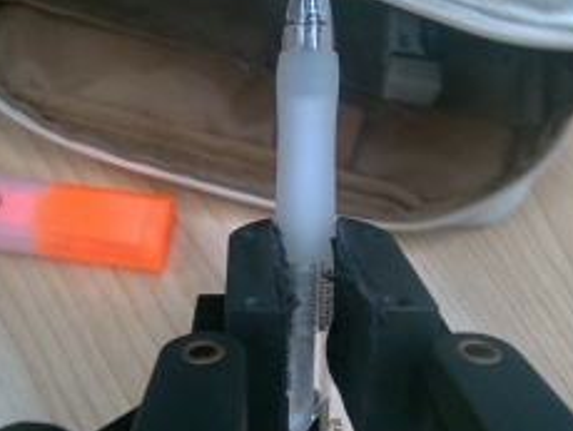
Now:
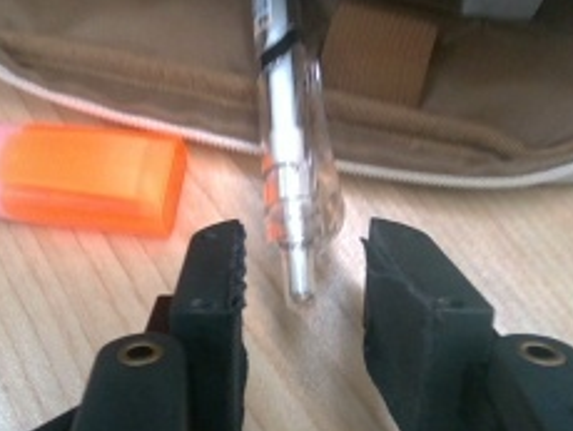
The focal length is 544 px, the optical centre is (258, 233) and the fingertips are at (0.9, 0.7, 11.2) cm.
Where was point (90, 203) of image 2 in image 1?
[104, 246]
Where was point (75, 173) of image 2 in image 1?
[94, 223]
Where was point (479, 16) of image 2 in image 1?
[394, 100]
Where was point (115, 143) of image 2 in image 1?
[125, 202]
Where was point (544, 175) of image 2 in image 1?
[433, 222]
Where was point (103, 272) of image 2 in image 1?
[111, 298]
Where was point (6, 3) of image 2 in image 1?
[30, 66]
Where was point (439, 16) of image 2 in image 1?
[367, 98]
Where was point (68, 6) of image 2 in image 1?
[80, 71]
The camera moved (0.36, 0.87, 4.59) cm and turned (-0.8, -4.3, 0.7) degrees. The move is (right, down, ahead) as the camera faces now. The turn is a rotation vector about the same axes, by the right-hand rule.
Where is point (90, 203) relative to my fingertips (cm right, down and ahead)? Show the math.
Same point in image 1: (104, 246)
Lens distortion: small
Corrected for the turn = (104, 246) rotated by (0.8, 4.3, -0.7) degrees = (147, 240)
Disparity in x = 147 - 90 = 57 px
Pixels from centre = 147 - 258 = -111 px
Depth = (focal length * move right - pixels from centre * move ahead) / disparity = (544 * 0.36 - (-111) * 4.59) / 57 = (195.84 - (-509.49)) / 57 = 705.33 / 57 = 12.4 cm
Right of the camera = (x - centre x) * depth / focal length = (90 - 258) * 12.4 / 544 = -3.8 cm
Down from the camera = (y - centre y) * depth / focal length = (203 - 233) * 12.4 / 544 = -0.7 cm
Offset = (right, down, depth) - fingertips = (-3.8, -0.7, 12.4) - (0.9, 0.7, 11.2) = (-4.7, -1.4, 1.2) cm
Between the fingers? no
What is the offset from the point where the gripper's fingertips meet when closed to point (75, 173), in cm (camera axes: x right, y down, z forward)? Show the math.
Same point in image 1: (94, 223)
Lens distortion: small
Corrected for the turn = (94, 223) rotated by (0.8, 4.3, -0.7) degrees = (137, 217)
Disparity in x = 137 - 75 = 62 px
Pixels from centre = 137 - 258 = -121 px
Depth = (focal length * move right - pixels from centre * move ahead) / disparity = (544 * 0.36 - (-121) * 4.59) / 62 = (195.84 - (-555.39)) / 62 = 751.23 / 62 = 12.1 cm
Right of the camera = (x - centre x) * depth / focal length = (75 - 258) * 12.1 / 544 = -4.1 cm
Down from the camera = (y - centre y) * depth / focal length = (173 - 233) * 12.1 / 544 = -1.3 cm
Offset = (right, down, depth) - fingertips = (-4.1, -1.3, 12.1) - (0.9, 0.7, 11.2) = (-5.0, -2.0, 0.9) cm
Between the fingers? maybe
